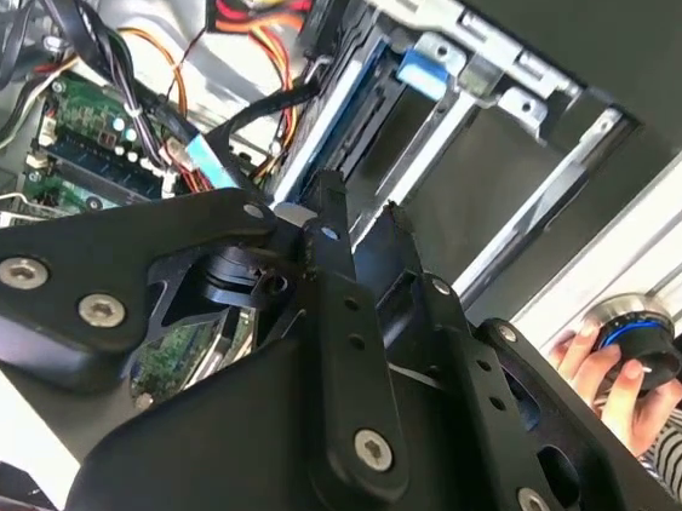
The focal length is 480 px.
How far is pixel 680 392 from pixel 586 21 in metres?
0.393

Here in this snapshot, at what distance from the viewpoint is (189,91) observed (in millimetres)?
315

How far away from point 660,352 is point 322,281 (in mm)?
388

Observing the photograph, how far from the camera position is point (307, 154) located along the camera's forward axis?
0.186 meters

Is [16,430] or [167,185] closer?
[16,430]

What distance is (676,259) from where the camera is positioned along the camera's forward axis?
393 mm

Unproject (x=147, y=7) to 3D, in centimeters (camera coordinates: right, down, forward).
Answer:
(-12.0, -15.3, 28.6)

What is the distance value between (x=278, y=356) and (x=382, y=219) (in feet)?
0.267

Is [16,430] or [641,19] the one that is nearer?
[16,430]

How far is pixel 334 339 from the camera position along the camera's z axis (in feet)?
0.261

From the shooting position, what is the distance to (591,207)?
16.9 centimetres

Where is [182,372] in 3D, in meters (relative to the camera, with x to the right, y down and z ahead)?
(-0.145, 0.107, 0.437)

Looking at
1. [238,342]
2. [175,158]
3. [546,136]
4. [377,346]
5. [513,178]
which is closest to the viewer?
[377,346]

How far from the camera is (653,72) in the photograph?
0.475 feet

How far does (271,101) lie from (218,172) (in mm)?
53

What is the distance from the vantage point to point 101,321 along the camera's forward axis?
6.6 centimetres

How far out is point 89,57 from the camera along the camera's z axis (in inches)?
8.35

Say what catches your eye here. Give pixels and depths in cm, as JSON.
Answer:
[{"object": "disk", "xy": [336, 120], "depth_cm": 18.2}, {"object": "round knob", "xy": [635, 329], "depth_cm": 39.4}]
